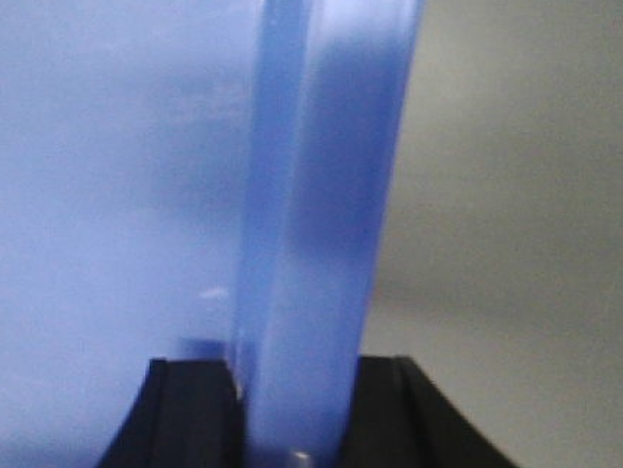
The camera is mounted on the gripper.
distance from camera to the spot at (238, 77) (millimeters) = 131
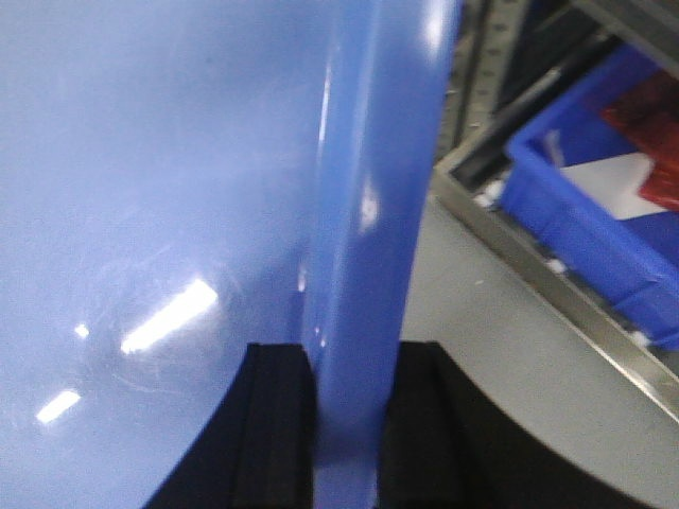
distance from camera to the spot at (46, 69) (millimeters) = 130
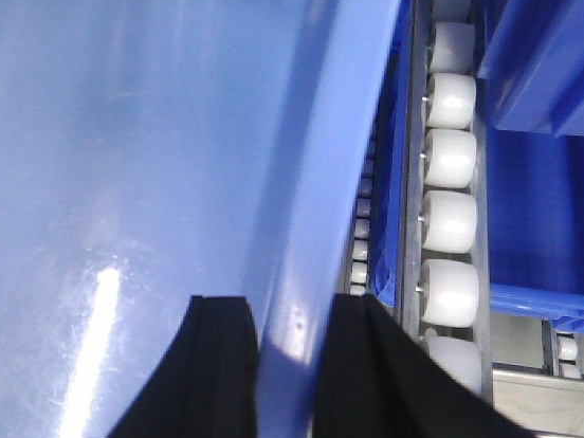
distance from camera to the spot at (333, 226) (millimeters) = 145
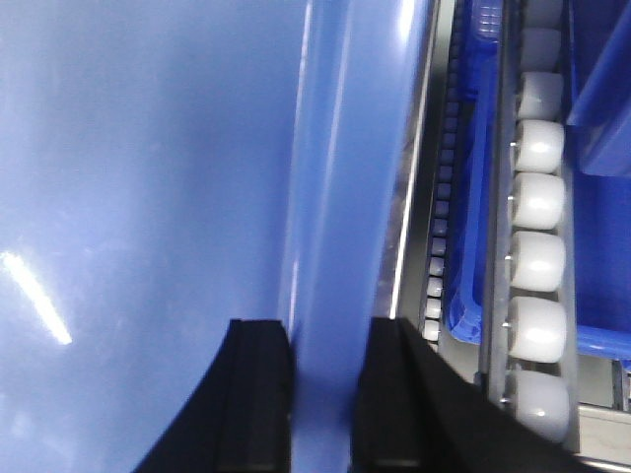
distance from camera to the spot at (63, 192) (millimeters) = 258
